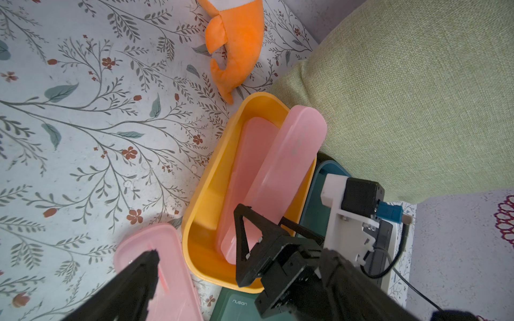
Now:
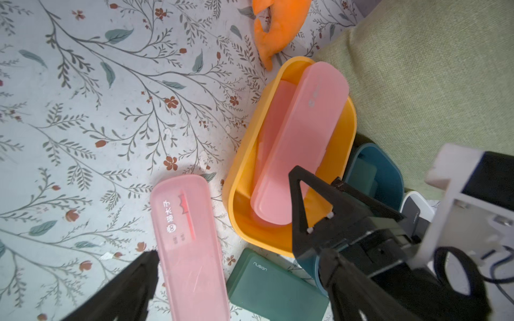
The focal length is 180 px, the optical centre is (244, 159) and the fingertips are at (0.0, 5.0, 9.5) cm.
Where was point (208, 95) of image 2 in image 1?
[170, 138]
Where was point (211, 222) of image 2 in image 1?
[184, 268]
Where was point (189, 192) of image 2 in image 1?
[158, 243]
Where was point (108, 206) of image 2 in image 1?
[65, 278]
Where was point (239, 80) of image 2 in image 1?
[201, 118]
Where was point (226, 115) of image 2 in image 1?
[190, 155]
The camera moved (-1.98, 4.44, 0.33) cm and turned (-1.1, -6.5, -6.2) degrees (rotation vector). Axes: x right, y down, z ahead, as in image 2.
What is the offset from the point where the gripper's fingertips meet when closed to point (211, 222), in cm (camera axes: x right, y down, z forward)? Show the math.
Match in image 1: (184, 268)
Lens distortion: small
Corrected for the turn = (184, 268) rotated by (1.1, 6.5, 6.2) degrees = (196, 254)
Disparity in y = 254 - 222 = 32 px
Pixels from centre = 254 - 159 = 95 px
Depth = (focal length · move down - pixels from centre · move ahead) / disparity = (180 · 4.44 - 95 · 0.33) / 32 = (799.2 - 31.35) / 32 = 767.85 / 32 = 24.0 cm
Right of the camera ≈ -4.5 cm
Down from the camera ≈ 7.9 cm
Offset = (right, down, depth) - fingertips = (-4.5, 7.9, 24.0) - (0.0, 5.0, 9.5) = (-4.5, 2.9, 14.5) cm
Between the fingers? no
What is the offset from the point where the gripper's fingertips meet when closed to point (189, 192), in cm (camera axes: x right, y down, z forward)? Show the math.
Match in image 1: (158, 243)
Lens distortion: small, but non-square pixels can throw off triangulation
Depth ≈ 23.0 cm
Right of the camera ≈ -7.0 cm
Down from the camera ≈ 4.0 cm
Offset = (right, down, depth) - fingertips = (-7.0, 4.0, 23.0) - (0.0, 5.0, 9.5) = (-7.0, -1.0, 13.5) cm
Between the fingers? no
